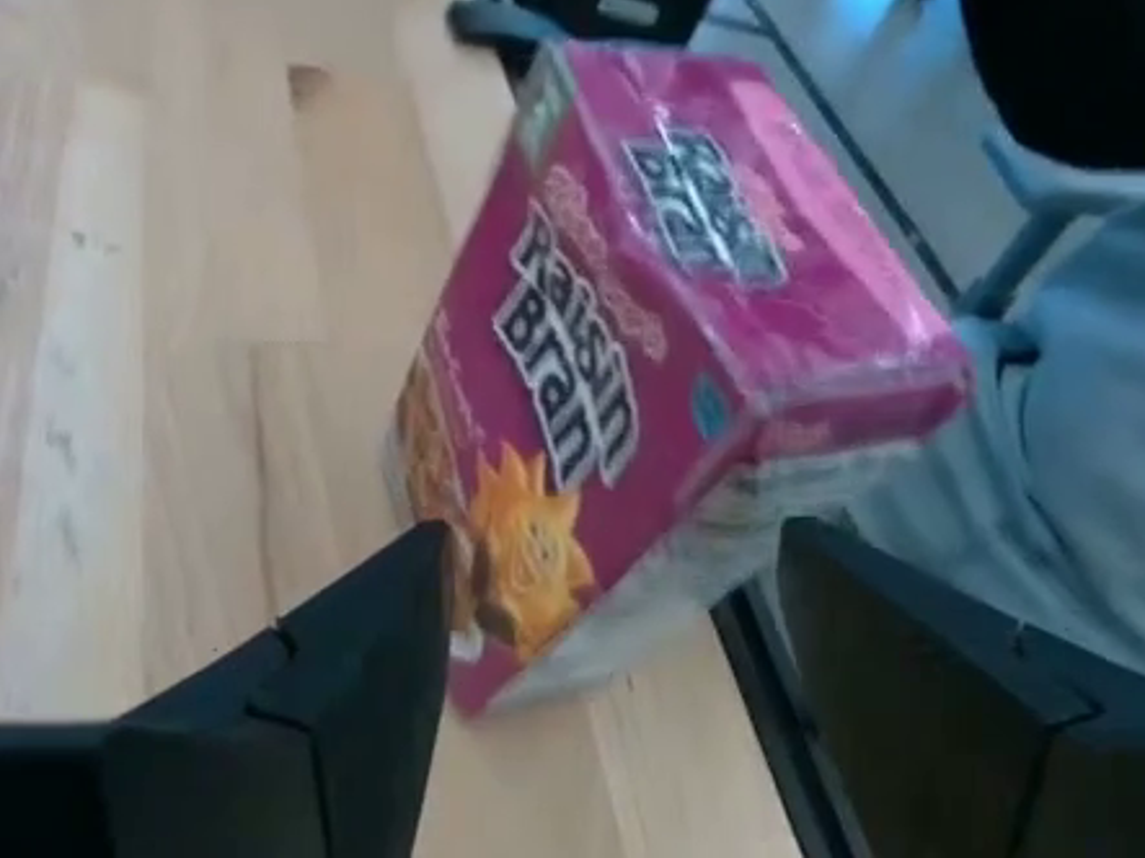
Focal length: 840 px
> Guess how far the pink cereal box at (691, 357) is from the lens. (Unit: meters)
The pink cereal box at (691, 357) sits about 0.102 m away.
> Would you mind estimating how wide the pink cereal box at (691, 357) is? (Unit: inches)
3.0 in, roughly.
